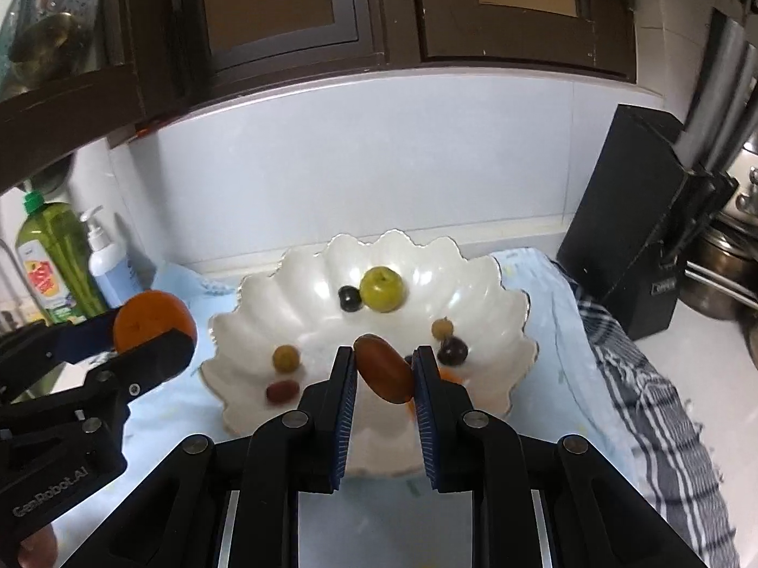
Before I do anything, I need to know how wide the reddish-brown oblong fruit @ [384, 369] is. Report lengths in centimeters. Approx. 1.6 cm.
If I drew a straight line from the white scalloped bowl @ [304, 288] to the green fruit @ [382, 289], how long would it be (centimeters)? Approx. 9.3 cm.
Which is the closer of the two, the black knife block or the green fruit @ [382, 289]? The black knife block.
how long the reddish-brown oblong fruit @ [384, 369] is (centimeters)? Approx. 3.0 cm.
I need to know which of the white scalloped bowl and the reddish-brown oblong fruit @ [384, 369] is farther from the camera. The white scalloped bowl.
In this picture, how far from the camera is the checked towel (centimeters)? Approx. 21.5 cm.
